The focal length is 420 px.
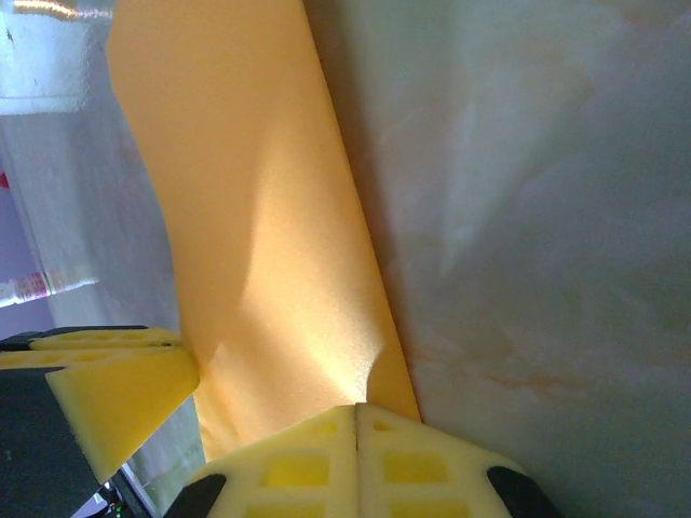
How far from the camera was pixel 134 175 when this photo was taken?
165 mm

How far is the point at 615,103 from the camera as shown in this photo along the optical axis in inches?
1.79

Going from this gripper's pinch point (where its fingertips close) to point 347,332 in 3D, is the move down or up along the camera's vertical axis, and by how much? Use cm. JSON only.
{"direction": "up", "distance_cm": 2.1}

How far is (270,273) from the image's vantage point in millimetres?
104

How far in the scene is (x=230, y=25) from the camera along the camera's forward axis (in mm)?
88

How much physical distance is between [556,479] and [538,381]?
16 mm

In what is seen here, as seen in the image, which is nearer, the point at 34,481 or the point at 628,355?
the point at 628,355

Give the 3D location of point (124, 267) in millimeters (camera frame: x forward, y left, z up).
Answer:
(212, 114, -4)

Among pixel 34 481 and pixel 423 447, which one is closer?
pixel 423 447

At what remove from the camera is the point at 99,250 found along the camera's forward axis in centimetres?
24.3

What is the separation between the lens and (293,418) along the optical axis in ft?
0.379

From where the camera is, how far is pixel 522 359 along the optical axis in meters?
0.062

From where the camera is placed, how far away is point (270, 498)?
0.058 metres

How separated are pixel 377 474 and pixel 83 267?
0.979 ft

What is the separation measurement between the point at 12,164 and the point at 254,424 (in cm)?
45.9

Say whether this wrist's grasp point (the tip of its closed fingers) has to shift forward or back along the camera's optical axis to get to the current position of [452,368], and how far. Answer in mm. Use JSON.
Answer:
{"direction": "back", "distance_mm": 21}

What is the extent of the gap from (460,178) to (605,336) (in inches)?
1.12

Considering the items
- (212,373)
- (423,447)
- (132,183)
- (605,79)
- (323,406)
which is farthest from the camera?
(132,183)

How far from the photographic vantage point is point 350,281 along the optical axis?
8.3 centimetres

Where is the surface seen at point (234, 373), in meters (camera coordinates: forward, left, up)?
(0.134, 0.036, -0.037)

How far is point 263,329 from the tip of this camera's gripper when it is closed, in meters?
0.037

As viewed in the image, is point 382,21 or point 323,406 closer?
point 382,21

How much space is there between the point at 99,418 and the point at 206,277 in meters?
0.049

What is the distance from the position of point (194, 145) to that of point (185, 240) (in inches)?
1.43

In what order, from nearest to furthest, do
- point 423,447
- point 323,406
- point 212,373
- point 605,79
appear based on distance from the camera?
point 605,79, point 423,447, point 323,406, point 212,373

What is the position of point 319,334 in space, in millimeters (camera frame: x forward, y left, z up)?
(96, 7, -17)

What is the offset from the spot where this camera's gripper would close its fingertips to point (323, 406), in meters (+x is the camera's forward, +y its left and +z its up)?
(0.010, 0.008, 0.000)
